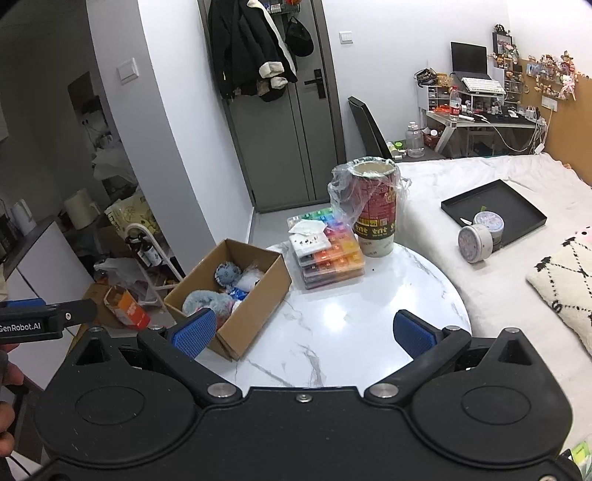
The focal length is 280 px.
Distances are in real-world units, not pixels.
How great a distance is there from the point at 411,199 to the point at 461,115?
31.74 inches

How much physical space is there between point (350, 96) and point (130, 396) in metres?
2.016

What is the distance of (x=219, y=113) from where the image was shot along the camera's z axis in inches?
63.44

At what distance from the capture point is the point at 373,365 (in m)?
0.412

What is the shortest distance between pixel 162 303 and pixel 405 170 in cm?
162.0

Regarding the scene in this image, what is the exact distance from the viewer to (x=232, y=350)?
1.401ft

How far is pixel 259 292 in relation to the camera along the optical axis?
475 millimetres

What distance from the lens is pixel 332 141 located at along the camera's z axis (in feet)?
6.349

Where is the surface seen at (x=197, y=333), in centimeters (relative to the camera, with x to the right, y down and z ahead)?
(-4.5, 3.8, 10.7)

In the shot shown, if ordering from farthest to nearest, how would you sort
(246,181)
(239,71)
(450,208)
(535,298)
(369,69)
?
(246,181), (369,69), (239,71), (450,208), (535,298)

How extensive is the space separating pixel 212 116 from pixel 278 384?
153.1 centimetres

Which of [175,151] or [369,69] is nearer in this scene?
[175,151]

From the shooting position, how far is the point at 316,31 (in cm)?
141.4

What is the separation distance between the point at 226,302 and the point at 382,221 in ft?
1.145

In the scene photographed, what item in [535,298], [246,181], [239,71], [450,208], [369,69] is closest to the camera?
[535,298]

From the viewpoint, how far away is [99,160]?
1070 mm

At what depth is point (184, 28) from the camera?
1029 mm

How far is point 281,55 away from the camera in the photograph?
136.5cm

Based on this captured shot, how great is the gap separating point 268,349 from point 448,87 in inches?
78.17

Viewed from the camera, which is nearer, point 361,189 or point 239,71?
point 361,189

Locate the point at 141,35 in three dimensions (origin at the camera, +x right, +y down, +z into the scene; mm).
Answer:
(-609, -782, 671)

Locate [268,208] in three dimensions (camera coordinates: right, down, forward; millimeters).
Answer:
(-287, -289, 2251)
